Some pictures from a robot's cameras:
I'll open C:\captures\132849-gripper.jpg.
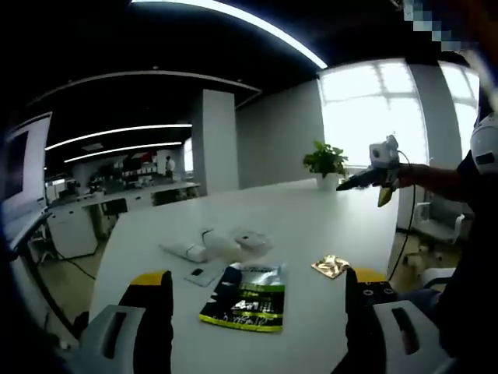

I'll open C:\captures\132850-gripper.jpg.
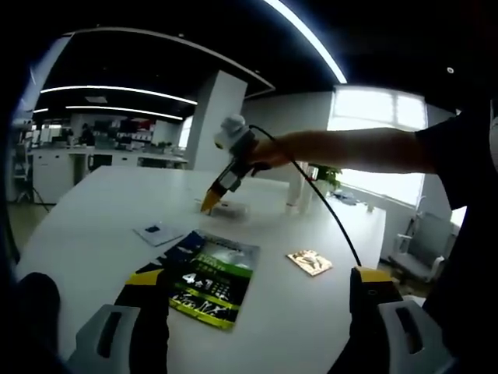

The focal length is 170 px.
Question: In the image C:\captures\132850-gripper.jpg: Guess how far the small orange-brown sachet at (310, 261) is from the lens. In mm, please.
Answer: 246 mm

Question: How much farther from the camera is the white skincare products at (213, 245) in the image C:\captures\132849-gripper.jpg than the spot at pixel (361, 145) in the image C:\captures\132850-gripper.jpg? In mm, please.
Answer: 134 mm

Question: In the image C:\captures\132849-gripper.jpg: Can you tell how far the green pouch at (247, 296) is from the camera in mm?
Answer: 226 mm

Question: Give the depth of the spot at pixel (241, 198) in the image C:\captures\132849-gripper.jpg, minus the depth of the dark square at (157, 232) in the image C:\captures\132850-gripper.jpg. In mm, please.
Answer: 813 mm

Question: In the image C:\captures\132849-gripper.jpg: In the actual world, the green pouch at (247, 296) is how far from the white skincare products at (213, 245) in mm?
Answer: 167 mm

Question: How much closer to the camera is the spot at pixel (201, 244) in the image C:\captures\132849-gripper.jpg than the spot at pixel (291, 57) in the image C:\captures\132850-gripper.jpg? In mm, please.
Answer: 1526 mm

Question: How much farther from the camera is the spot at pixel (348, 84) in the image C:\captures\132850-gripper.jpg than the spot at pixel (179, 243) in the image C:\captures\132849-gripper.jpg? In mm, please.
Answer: 1597 mm

